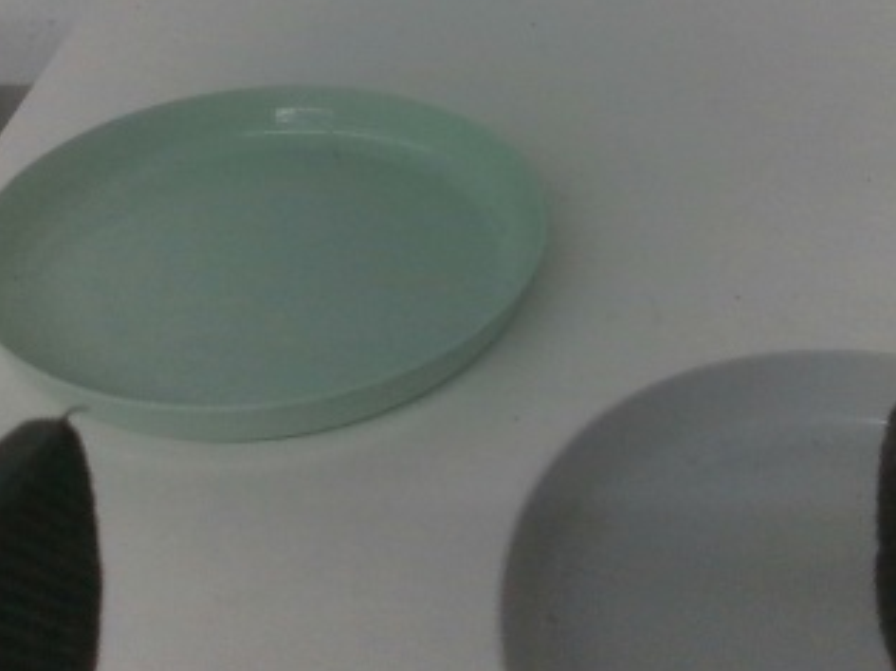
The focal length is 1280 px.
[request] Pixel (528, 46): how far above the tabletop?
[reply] 0.0 cm
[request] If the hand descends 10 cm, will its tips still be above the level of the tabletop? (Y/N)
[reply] Y
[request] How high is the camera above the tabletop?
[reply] 25.4 cm
